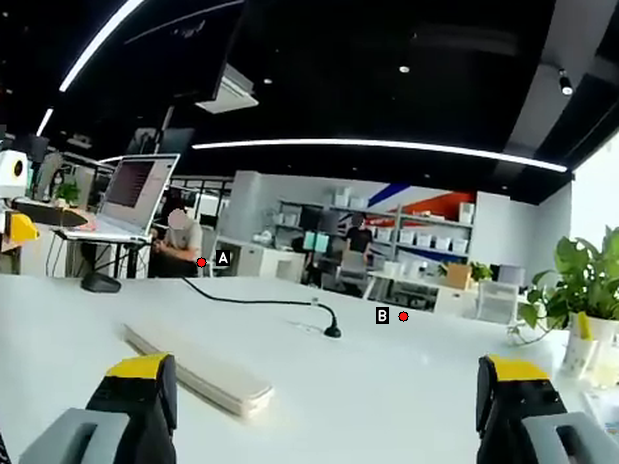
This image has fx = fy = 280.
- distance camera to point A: 2.41 metres.
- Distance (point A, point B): 2.03 metres.
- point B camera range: 0.87 metres.
